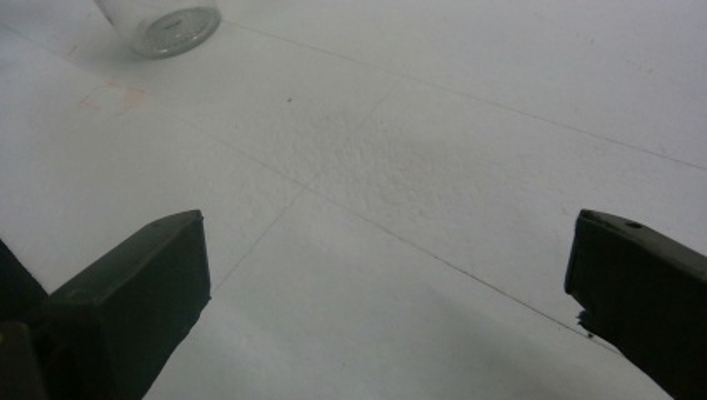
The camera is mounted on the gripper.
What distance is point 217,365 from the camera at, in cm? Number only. 13.9
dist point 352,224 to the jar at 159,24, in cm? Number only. 23.5
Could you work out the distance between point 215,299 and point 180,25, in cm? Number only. 23.1
